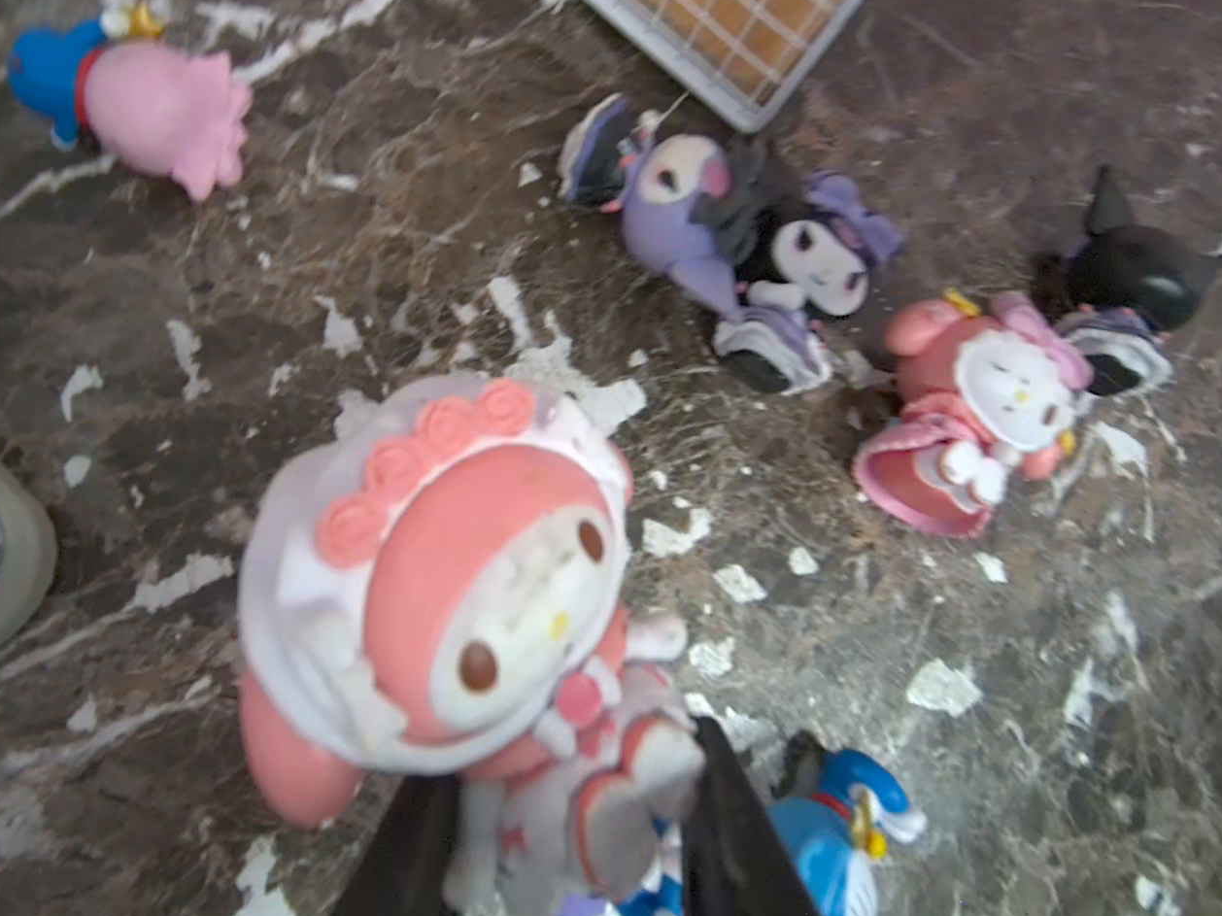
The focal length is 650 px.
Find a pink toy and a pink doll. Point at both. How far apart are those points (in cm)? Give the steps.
Pink toy: pixel (993, 378), depth ≈ 17.4 cm
Pink doll: pixel (442, 641), depth ≈ 6.8 cm
Offset across the image ≈ 12.8 cm
Depth offset = 17.4 − 6.8 = 10.6 cm
Total distance = √(offset across the image² + depth offset²) = √(12.8² + 10.6²) = 16.6 cm
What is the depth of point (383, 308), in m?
0.179
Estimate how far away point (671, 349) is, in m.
0.196
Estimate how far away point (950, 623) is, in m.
0.195
